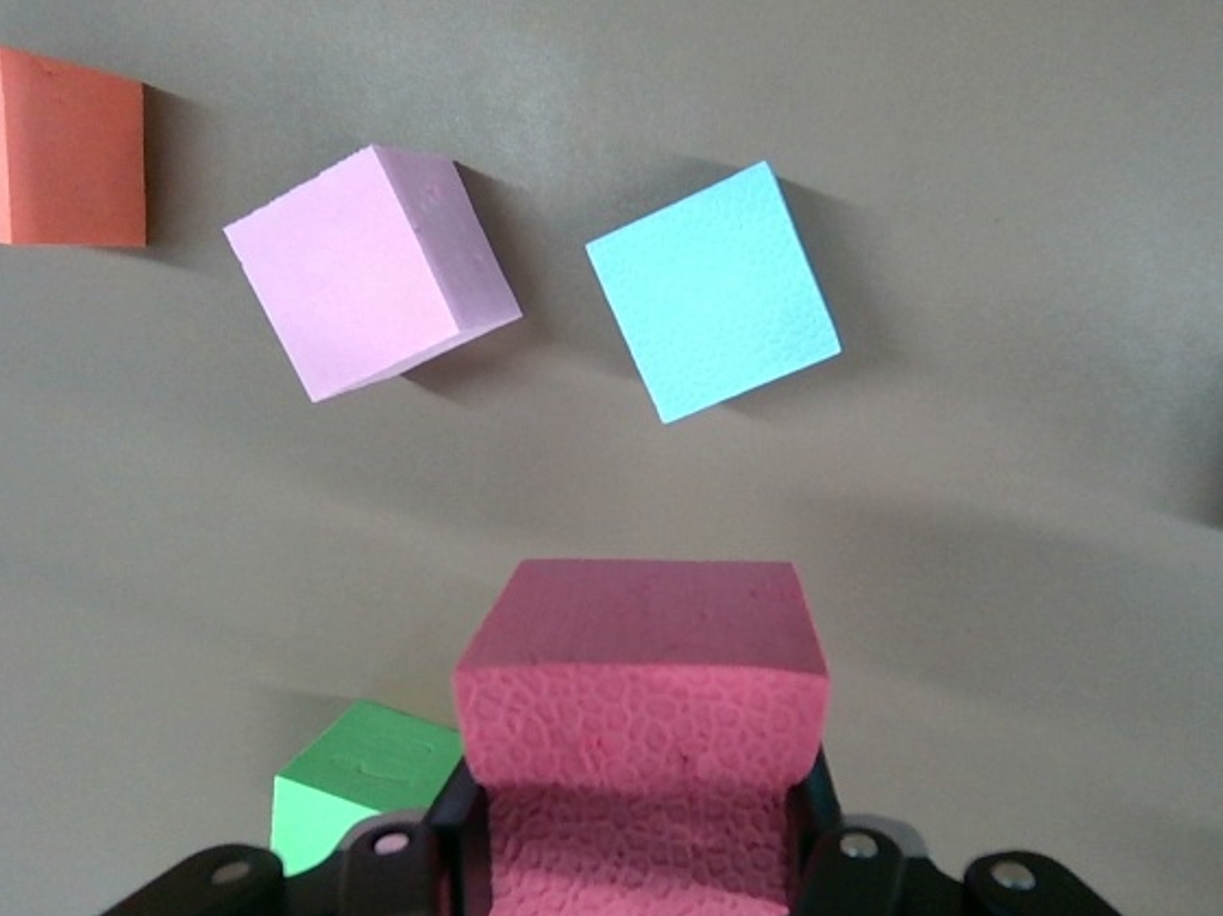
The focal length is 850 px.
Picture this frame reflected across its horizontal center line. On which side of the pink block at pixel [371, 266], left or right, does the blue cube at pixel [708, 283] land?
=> Right
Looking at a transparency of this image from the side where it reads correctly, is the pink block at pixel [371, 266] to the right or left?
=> Left
